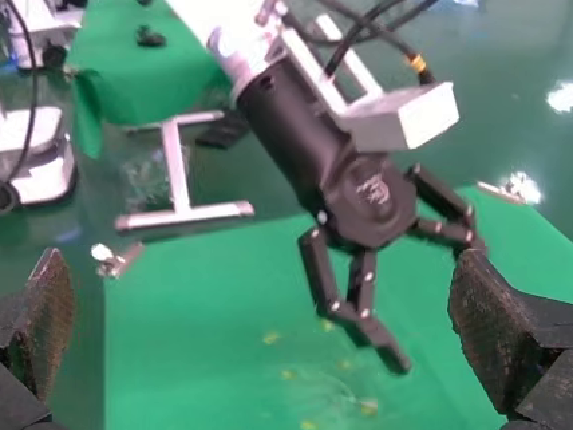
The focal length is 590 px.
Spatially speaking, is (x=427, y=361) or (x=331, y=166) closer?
(x=331, y=166)

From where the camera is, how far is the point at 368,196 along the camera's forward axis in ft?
1.334

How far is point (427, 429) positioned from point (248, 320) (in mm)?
225

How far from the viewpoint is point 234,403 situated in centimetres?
56.7

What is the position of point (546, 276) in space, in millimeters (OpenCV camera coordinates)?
(310, 75, 737)

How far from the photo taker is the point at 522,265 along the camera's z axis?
2.484 ft

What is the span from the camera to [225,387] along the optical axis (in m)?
0.584

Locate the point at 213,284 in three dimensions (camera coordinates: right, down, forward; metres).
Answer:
(-0.093, 0.088, 0.727)

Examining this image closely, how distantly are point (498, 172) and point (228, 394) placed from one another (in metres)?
0.641

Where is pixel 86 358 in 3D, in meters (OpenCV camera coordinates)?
(-0.221, 0.158, 0.618)

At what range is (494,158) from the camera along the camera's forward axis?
1043mm

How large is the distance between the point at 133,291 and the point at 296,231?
9.83 inches

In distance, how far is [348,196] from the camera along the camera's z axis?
0.404 metres

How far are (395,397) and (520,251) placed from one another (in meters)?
0.309

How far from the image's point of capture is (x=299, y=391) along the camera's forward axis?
1.913 ft

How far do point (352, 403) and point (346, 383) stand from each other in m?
0.025

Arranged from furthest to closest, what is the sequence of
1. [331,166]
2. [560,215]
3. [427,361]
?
[560,215] > [427,361] > [331,166]

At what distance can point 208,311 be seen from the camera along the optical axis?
684 mm

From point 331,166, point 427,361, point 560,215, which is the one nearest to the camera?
point 331,166

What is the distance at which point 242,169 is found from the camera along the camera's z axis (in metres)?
1.015

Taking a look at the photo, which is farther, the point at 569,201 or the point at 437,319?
the point at 569,201

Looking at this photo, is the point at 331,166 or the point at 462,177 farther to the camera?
the point at 462,177

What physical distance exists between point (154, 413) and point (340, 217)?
0.293m
